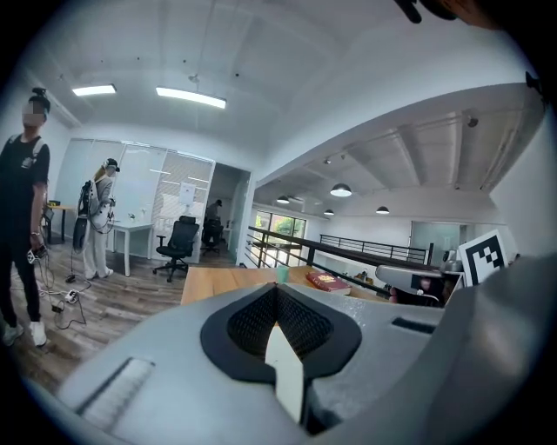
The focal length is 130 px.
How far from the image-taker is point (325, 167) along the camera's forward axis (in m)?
4.37

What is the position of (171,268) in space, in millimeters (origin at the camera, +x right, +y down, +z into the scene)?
(-1806, 826, 1799)

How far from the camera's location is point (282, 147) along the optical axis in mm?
2320

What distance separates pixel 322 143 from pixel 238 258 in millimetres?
2870

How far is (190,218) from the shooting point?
2.34 m

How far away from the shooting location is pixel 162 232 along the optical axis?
219.3 centimetres

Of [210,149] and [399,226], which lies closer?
[210,149]

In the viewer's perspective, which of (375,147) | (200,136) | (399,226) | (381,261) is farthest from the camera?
(399,226)

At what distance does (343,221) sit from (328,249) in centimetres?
678.0

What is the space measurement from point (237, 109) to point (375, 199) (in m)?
6.49

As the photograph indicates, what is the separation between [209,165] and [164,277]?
2.37 metres

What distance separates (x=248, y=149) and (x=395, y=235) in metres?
6.67

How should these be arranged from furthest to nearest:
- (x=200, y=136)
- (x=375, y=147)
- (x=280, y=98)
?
(x=375, y=147) → (x=200, y=136) → (x=280, y=98)

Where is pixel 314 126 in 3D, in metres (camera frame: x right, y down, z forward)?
(0.506, -1.295, 1.551)

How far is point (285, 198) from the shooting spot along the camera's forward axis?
5326mm

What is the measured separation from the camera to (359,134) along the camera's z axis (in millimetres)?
1051

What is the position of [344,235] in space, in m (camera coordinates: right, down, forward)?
(3.765, 0.872, 6.960)

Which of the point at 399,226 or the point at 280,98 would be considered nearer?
the point at 280,98

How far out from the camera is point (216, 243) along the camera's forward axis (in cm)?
337.0

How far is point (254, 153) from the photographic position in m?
3.05

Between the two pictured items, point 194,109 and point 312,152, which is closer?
point 312,152

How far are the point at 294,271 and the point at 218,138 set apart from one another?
3195 millimetres

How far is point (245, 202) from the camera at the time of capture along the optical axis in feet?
9.98
